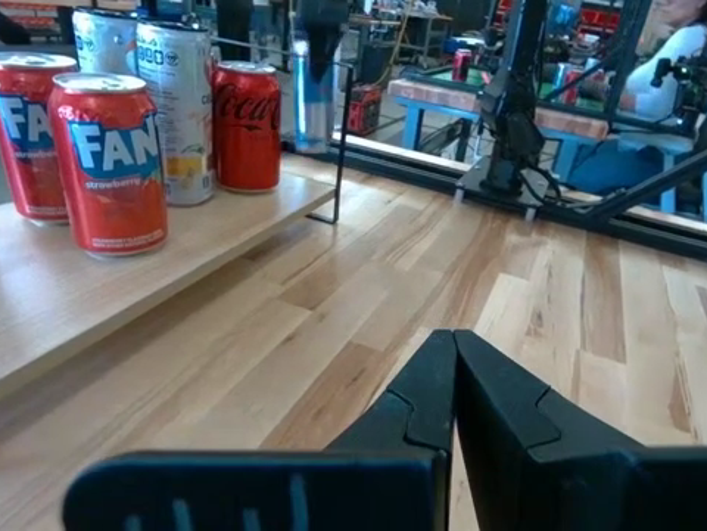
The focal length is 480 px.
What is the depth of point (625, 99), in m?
1.91
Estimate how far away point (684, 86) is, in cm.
172.2
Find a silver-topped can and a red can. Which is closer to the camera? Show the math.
Silver-topped can: at (105, 28), depth ~ 38.2 cm
Red can: at (102, 108), depth ~ 29.8 cm
Compare the depths: 29.8 < 38.2
Closer to the camera: red can
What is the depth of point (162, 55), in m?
0.38
